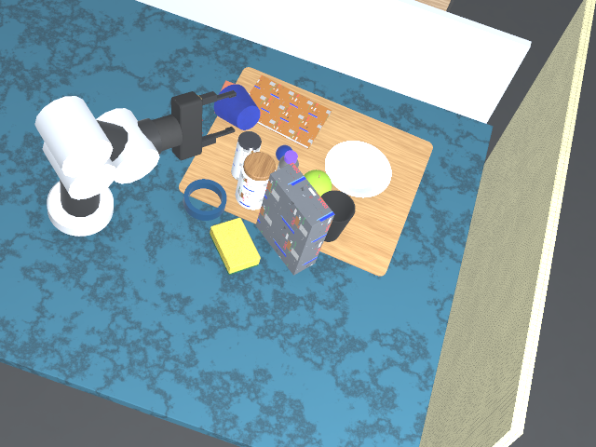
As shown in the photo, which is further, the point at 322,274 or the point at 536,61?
the point at 536,61

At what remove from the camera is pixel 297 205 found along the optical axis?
2.004 metres

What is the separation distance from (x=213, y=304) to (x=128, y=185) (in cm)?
34.9

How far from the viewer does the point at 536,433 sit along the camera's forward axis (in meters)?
3.108

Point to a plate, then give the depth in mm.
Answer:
[358, 169], 2343 mm

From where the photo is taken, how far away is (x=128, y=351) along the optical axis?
78.88 inches

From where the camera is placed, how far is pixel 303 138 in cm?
235.4

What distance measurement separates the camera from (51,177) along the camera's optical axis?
2.184 meters

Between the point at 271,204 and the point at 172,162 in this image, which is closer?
the point at 271,204

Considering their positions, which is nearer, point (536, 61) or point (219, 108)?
point (219, 108)

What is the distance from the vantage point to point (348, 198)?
2.172 m

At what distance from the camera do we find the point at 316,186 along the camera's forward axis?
2.223 m

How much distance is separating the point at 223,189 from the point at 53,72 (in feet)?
1.701

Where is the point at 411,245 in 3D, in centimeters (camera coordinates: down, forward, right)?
(5.1, 226.5, 26.4)

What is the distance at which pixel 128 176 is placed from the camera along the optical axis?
6.728 ft

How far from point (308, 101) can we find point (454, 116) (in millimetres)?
385

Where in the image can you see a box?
[293, 218]

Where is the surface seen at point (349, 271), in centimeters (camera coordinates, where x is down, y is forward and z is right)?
(10.8, 219.8, 11.7)

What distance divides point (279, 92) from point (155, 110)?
311 millimetres
